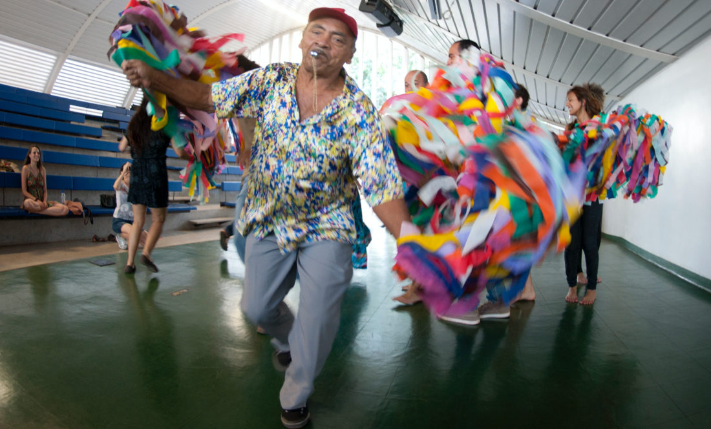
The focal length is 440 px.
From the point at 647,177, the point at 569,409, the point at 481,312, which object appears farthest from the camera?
the point at 647,177

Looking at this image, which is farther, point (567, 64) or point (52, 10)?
point (52, 10)

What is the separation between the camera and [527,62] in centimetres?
759

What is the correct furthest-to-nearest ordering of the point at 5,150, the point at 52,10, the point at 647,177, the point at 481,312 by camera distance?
the point at 52,10 → the point at 5,150 → the point at 647,177 → the point at 481,312

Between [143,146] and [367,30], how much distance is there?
1872cm

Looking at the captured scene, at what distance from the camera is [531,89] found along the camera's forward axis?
382 inches

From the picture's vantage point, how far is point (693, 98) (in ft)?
16.7

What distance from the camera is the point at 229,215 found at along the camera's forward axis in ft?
31.2

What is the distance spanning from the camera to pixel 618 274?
17.1ft

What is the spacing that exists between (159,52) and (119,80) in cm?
2095

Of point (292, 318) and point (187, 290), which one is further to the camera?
point (187, 290)

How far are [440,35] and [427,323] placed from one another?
28.9 ft

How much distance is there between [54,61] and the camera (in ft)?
55.6

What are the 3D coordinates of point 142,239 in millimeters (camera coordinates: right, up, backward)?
(-2631, -307, -5418)

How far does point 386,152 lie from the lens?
5.40 feet

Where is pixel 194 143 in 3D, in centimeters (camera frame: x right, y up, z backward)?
(-102, 45, -277)

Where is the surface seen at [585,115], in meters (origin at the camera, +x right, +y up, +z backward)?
(1.97, 0.85, -3.74)

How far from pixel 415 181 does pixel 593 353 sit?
1.78 meters

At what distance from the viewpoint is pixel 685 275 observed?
5.09 metres

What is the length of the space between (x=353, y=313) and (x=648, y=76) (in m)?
6.23

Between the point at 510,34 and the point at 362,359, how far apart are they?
5905 millimetres

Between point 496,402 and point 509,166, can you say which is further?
point 496,402

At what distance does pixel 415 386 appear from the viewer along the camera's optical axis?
222 centimetres
